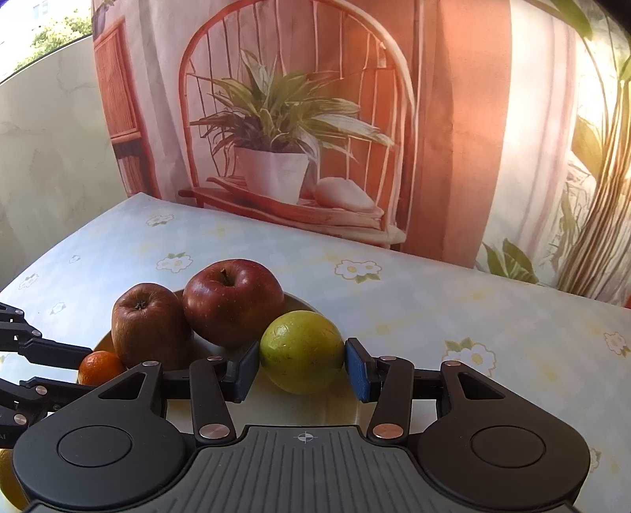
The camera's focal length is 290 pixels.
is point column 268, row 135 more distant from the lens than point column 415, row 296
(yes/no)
Yes
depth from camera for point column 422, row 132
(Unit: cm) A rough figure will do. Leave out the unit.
30
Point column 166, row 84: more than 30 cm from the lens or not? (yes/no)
Yes
